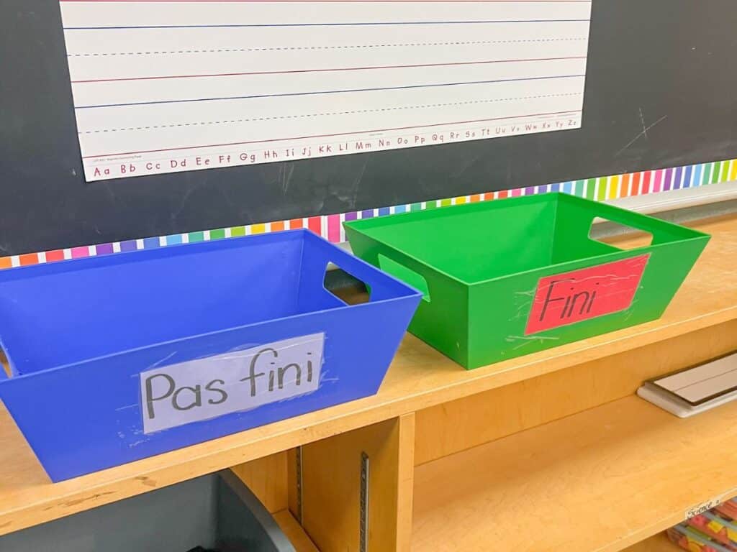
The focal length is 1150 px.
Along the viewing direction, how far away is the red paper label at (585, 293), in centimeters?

I'd estimate 113.9 cm.

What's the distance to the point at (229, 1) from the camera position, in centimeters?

Close to 115.0 cm.

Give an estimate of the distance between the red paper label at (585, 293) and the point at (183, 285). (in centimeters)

Somewhere around 40.1 cm.

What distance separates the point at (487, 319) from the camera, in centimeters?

The depth is 109.5 cm.

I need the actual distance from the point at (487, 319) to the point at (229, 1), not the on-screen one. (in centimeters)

Roughly 41.0 cm.

